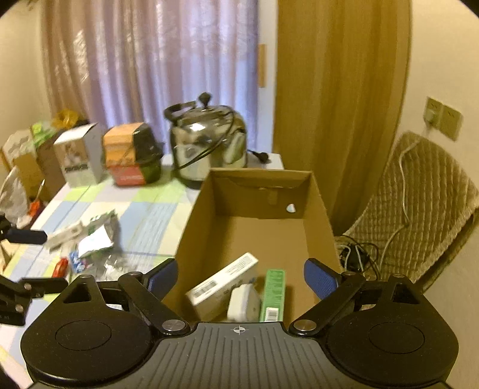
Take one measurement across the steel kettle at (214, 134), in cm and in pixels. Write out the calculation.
Physical size ≈ 21.9 cm
Edge pixels: (171, 153), (245, 122)
Size in pixels = √((245 - 171)² + (153 - 122)²) = 80 px
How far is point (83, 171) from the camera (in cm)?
61.0
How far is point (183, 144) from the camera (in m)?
0.564
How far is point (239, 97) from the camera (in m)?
1.431
